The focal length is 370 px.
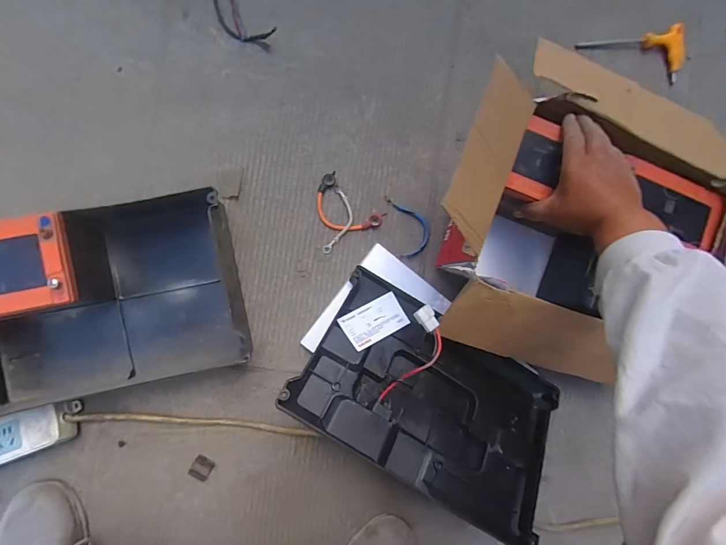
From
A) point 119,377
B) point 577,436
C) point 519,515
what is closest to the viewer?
point 519,515

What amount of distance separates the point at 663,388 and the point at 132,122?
63.4 cm

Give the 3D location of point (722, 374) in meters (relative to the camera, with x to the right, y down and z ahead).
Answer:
(0.224, 0.064, 0.233)

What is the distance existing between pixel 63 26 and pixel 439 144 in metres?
0.528

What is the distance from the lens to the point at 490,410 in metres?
0.497

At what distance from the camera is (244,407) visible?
509 mm

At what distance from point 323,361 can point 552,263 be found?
15.21 inches

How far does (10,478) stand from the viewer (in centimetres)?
47.7

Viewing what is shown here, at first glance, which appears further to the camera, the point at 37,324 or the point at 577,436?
the point at 577,436

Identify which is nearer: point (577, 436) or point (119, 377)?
point (119, 377)

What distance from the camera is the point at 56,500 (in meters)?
0.455

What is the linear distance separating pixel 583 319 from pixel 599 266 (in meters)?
0.097

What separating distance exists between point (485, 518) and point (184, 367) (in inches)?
16.19

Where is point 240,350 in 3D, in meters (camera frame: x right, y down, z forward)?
(-0.141, 0.090, 0.430)

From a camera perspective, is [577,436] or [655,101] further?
[577,436]

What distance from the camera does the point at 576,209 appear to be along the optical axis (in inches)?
15.70

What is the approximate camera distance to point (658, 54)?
588 mm

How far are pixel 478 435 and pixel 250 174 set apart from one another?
0.461 metres

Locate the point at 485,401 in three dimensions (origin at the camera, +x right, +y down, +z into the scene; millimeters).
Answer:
(165, 173, 501)

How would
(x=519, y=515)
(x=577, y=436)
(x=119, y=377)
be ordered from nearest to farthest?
(x=519, y=515)
(x=119, y=377)
(x=577, y=436)

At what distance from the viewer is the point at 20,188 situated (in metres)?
0.479

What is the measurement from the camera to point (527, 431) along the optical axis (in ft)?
1.637

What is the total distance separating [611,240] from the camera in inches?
13.89
